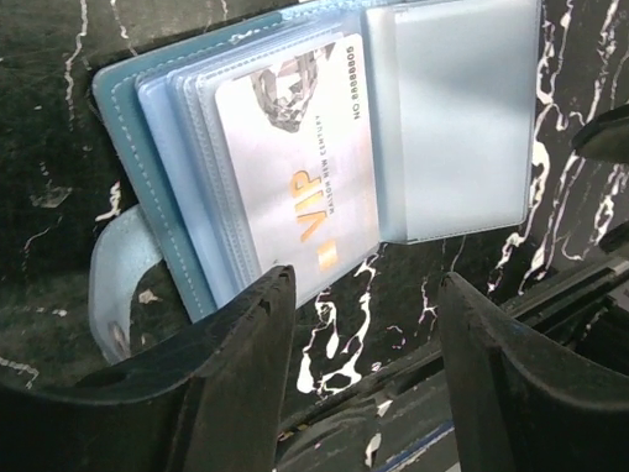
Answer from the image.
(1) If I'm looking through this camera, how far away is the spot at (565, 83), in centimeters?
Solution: Roughly 26.3cm.
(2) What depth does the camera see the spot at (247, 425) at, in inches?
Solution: Roughly 3.9in.
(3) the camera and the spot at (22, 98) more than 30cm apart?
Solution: nope
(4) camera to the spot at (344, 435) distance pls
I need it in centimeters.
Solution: The depth is 30.7cm.
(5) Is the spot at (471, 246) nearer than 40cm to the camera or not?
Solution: yep
